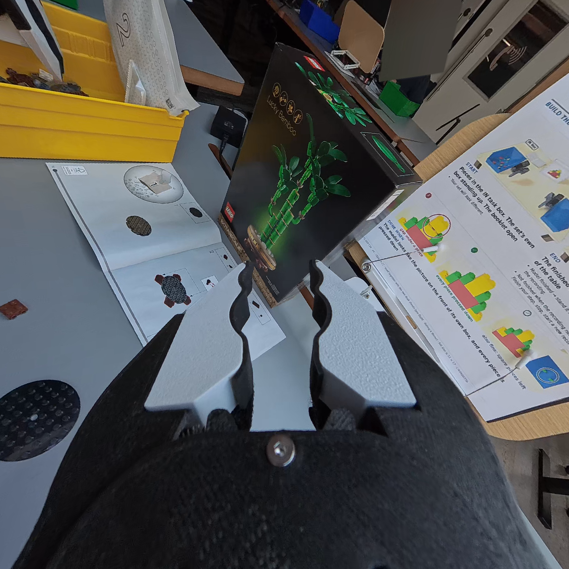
Where along the depth axis is the spot at pixel (113,295), counting from the camera in cm?
Answer: approx. 29.5 cm
the depth at the spot at pixel (167,120) in cm?
Answer: approx. 37.1 cm
i need the depth for the spot at pixel (48,64)
Give it in cm.
Answer: approx. 32.1 cm
So how far away from us is the spot at pixel (540,254) in this picture in cm?
Answer: approx. 25.5 cm
